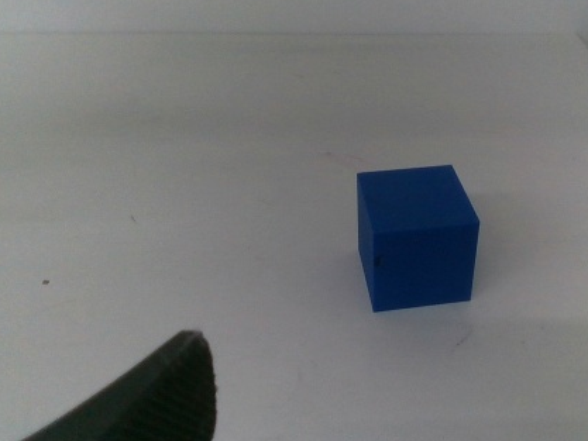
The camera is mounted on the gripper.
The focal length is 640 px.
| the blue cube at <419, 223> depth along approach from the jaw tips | 16.8cm |
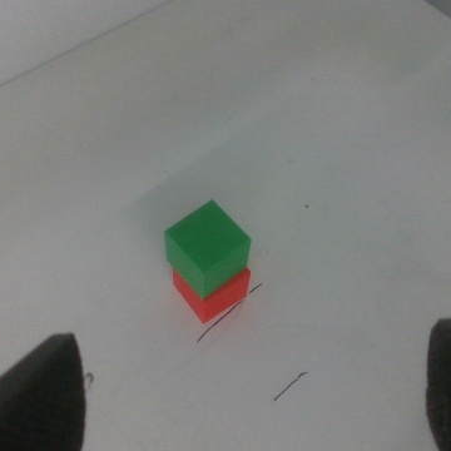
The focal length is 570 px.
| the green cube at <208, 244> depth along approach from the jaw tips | 29.1cm |
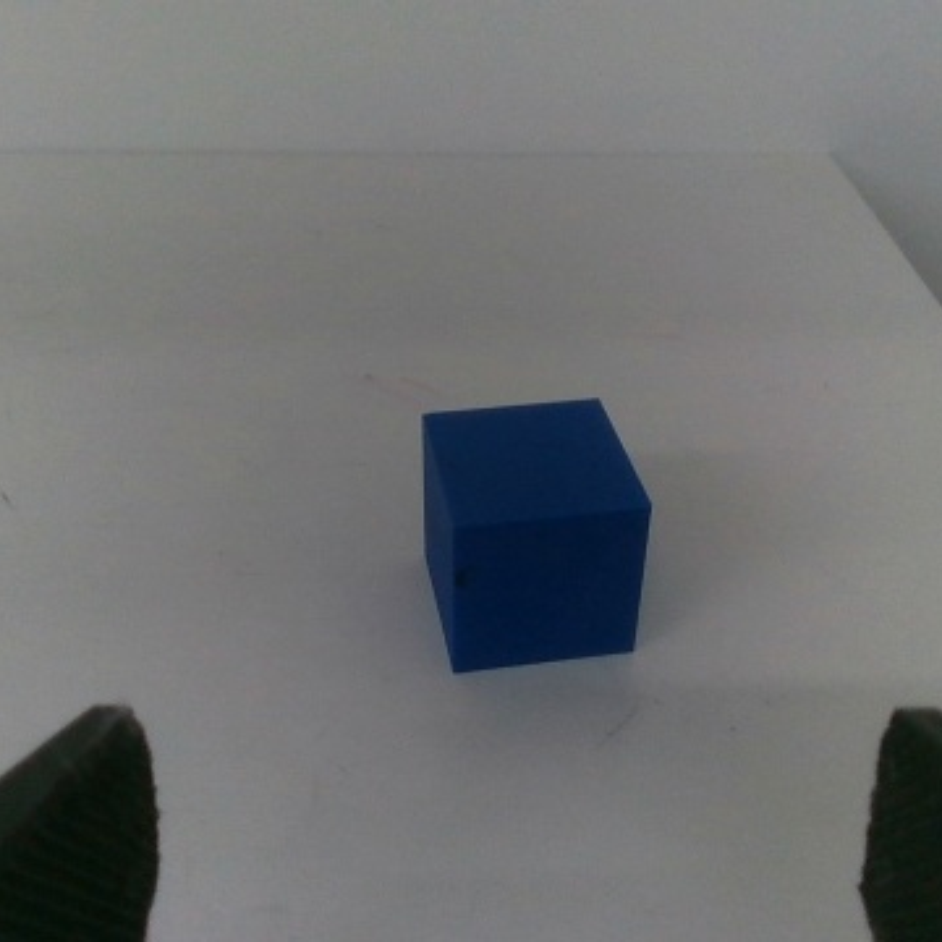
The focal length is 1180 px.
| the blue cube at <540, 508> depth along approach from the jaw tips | 16.6cm |
